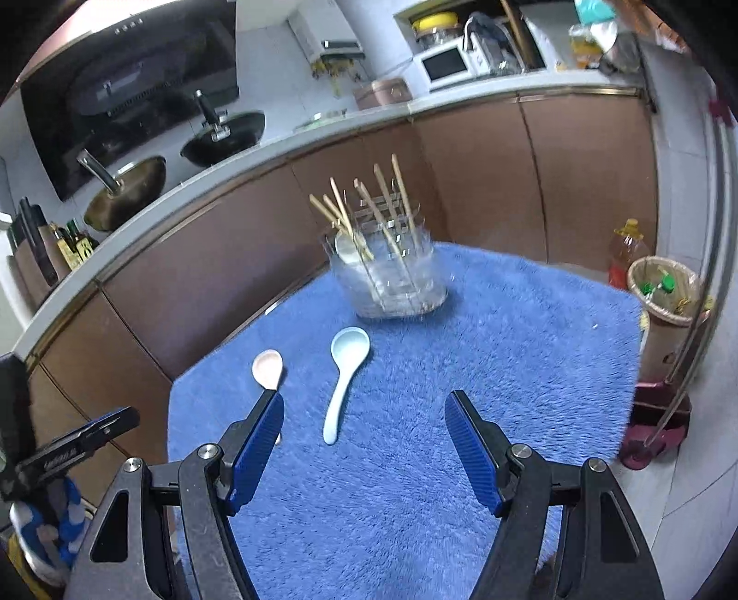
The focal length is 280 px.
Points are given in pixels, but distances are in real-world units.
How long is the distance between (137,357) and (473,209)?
4.063 ft

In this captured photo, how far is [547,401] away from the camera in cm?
21.0

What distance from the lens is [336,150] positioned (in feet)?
2.422

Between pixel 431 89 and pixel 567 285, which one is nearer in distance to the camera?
pixel 567 285

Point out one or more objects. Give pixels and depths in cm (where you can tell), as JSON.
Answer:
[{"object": "oil bottle", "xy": [625, 247]}, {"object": "clear utensil holder", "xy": [392, 286]}, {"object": "light blue spoon", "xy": [344, 374], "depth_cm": 33.3}, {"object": "blue towel", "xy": [508, 351], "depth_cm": 27.4}, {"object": "microwave", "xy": [445, 67]}, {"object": "waste bin", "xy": [664, 300]}]

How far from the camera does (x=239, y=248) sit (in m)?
0.627

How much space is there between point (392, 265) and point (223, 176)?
50.4 cm

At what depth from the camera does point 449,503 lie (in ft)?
0.596

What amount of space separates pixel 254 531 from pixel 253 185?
696 millimetres

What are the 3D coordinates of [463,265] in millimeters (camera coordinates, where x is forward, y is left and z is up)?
(434, -160, 90)

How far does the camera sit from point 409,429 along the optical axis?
25.2 centimetres

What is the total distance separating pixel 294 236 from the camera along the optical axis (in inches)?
28.36

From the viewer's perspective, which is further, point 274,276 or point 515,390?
point 274,276

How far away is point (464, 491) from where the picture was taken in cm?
18.4

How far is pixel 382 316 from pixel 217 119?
77.0 cm

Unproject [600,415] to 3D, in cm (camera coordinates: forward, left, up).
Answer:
(17.2, -20.4, -8.1)

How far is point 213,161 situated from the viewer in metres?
0.750

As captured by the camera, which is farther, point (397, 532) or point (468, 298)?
point (468, 298)
